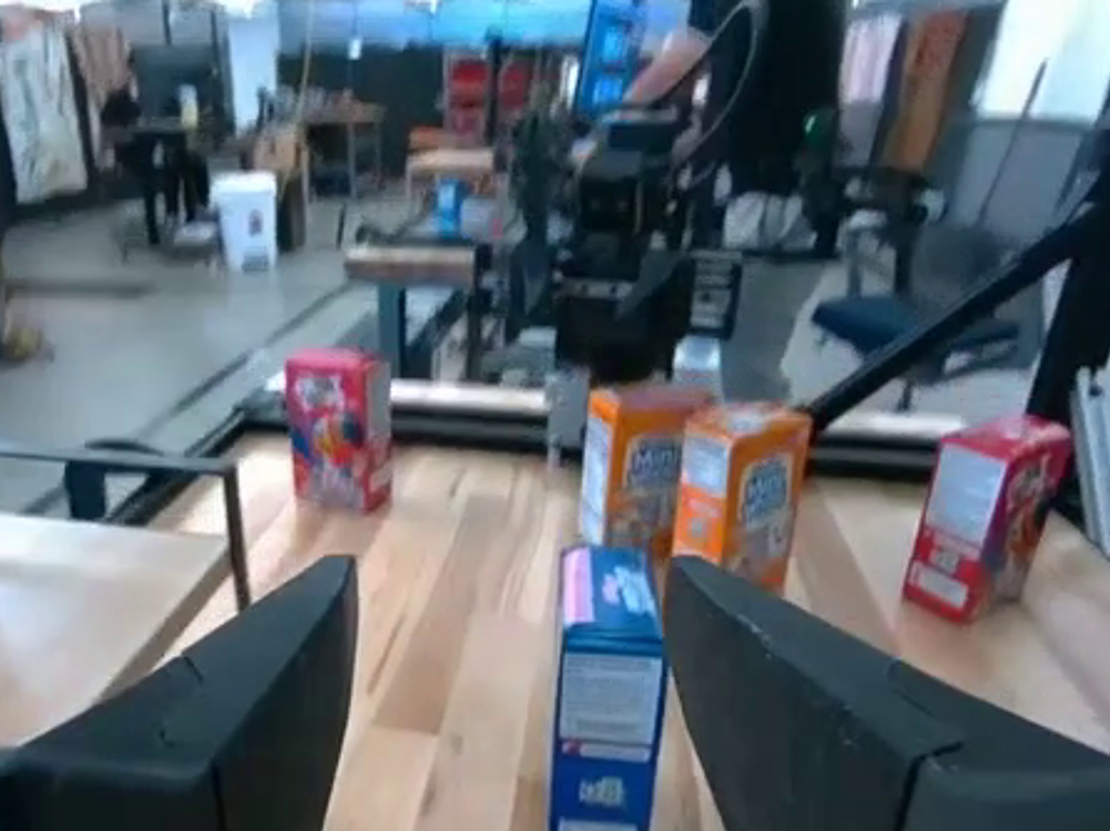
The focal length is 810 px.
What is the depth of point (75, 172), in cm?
425.3
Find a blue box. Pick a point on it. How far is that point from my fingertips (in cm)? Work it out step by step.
Where the fingertips would meet: pixel (523, 595), depth ≈ 11.0 cm
Blue box: pixel (606, 710), depth ≈ 31.6 cm
Forward = object depth - fingertip depth = 31.6 - 11.0 = 20.6 cm
Right of the fingertips ≈ 5.2 cm
Down from the fingertips ≈ 8.1 cm
Straight-line distance = sqrt(forward^2 + right^2 + down^2) = sqrt(20.6^2 + 5.2^2 + 8.1^2) = 22.7 cm
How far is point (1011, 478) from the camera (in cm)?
47.9
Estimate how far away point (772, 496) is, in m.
0.53
